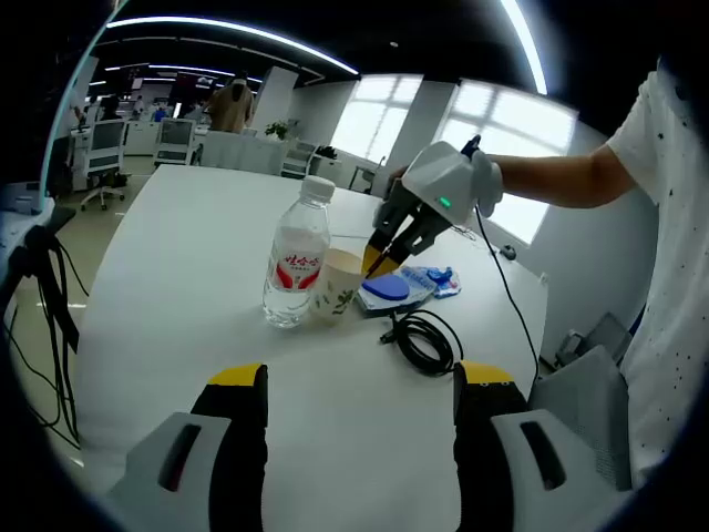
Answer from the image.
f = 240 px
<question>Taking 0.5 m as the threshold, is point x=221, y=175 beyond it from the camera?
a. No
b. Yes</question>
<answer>b.</answer>
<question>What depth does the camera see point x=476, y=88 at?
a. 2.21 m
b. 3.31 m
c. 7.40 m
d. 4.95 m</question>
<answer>a.</answer>
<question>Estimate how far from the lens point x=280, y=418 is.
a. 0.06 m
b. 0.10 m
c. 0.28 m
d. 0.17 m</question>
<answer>d.</answer>
